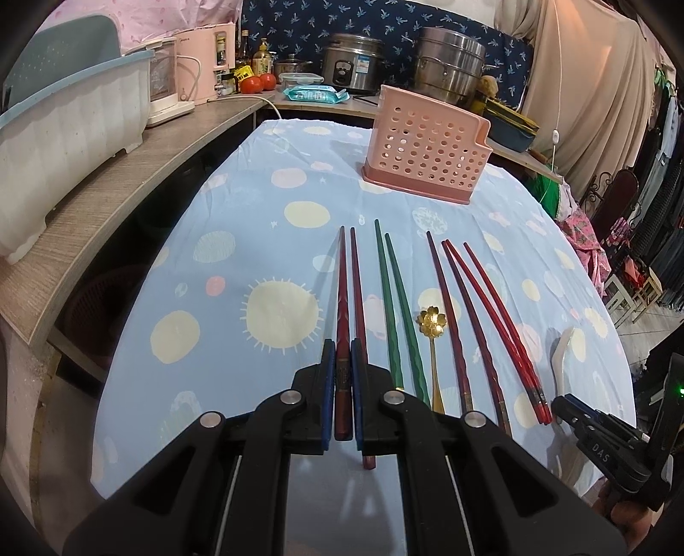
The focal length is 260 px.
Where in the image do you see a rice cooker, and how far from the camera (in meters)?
(352, 63), 0.742 meters

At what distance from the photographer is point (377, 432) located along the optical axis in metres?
0.068

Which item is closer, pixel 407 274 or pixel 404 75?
pixel 407 274

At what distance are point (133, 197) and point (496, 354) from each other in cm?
42.5

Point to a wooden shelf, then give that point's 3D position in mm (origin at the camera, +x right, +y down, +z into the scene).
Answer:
(128,171), at (-307, -153, 261)

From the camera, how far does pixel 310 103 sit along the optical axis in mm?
656

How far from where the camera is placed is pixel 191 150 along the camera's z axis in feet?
1.055

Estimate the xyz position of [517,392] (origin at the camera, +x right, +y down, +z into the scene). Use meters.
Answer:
(0.163, 0.106, 0.187)

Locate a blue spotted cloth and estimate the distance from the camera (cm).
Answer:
(256, 239), 26.2 cm

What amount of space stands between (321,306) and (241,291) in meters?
0.071

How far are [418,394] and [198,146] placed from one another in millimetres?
446

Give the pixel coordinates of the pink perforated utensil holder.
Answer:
(426, 143)

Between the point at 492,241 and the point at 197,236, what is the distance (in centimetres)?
38.0

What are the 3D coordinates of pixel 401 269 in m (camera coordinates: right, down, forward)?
(0.061, -0.009, 0.266)

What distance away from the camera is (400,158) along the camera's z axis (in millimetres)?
344

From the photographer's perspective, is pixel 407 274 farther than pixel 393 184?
No

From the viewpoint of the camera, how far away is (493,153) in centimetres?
75.7

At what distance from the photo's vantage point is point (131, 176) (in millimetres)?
250

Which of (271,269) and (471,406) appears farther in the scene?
(271,269)

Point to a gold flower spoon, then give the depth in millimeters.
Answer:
[431,325], 218 millimeters

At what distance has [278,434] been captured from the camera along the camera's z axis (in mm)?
61

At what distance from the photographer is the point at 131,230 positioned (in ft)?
1.700

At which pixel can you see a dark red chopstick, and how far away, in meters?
(342, 308), 0.222 meters
